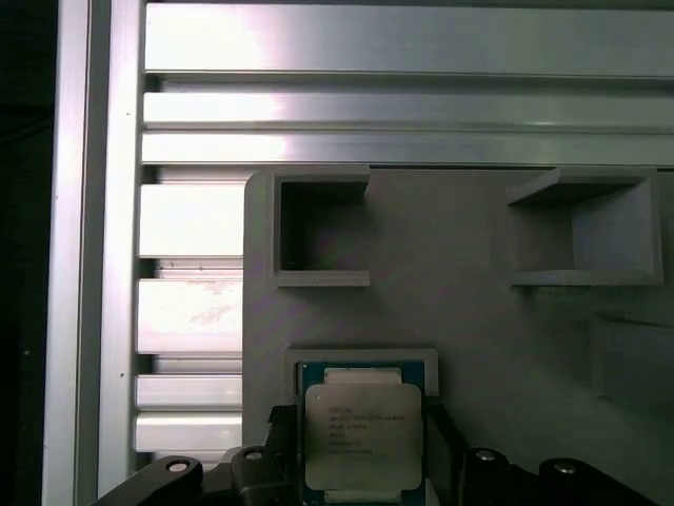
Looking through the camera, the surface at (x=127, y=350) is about 17.3 cm away.
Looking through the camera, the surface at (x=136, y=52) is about 17.9 cm away.
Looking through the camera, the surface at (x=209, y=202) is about 17.7 cm away.
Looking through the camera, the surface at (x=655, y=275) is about 13.1 cm away.
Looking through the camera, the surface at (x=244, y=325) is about 16.8 cm away.
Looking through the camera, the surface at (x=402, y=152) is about 18.0 cm away.
